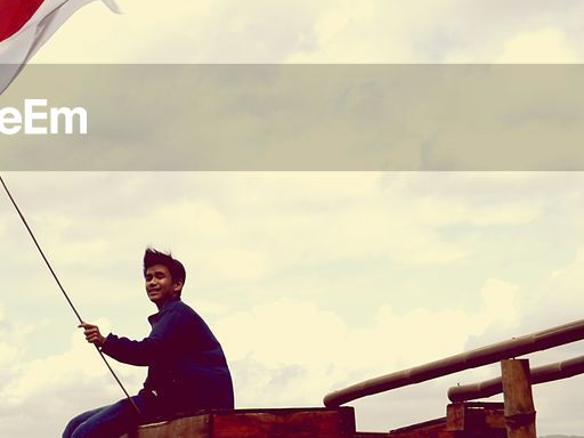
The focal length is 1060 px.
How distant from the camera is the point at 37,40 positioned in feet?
33.6

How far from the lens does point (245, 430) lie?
7.35m

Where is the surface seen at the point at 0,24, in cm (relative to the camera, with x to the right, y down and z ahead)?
(-288, -192, 1016)

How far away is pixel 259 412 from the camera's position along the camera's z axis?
24.3 ft

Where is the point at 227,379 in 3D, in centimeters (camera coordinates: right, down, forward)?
(-54, 127, 870)

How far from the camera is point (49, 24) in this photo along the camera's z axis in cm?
1036

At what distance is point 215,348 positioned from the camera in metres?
8.69

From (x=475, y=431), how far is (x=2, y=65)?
533cm

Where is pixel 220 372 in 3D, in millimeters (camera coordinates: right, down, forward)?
(-586, 1213, 8637)

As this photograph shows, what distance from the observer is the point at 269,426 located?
7.46 m

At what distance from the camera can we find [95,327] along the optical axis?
8.41 m

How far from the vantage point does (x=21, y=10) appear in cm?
1027

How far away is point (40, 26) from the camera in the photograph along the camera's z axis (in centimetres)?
1030
